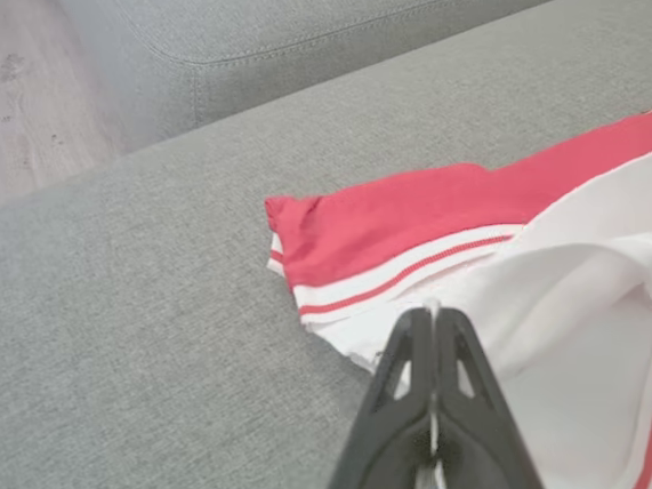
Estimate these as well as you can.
1. quick q: the spot at (337, 111) farther from cam than the spot at (313, 313)? Yes or no?
Yes
2. So how far away from us is the spot at (627, 474) in this picture? A rough figure will do. Use a full sentence.
From the viewpoint of this photo, the spot at (627, 474) is 14 centimeters away.
3. What distance is there between the spot at (144, 334) and the spot at (219, 323)? A rough figure will do. Use a full sentence.
Measured point to point, the spot at (144, 334) and the spot at (219, 323) are 3 centimeters apart.
4. Is the spot at (219, 323) or is the spot at (587, 426) the farther one from the camera? Use a full sentence.
Given the spot at (219, 323) and the spot at (587, 426), the farther one from the lens is the spot at (219, 323).
5. Would you say the spot at (144, 334) lies more than 40 centimeters from where the camera is? Yes or no?
No
6. At what distance from the camera does the spot at (41, 264) appear? A rough figure will do. Use a full sentence.
In this image, the depth of the spot at (41, 264) is roughly 27 centimeters.
7. The spot at (313, 313) and the spot at (587, 426): distance? A rough figure will do. Use a full sentence.
The distance of the spot at (313, 313) from the spot at (587, 426) is about 10 centimeters.
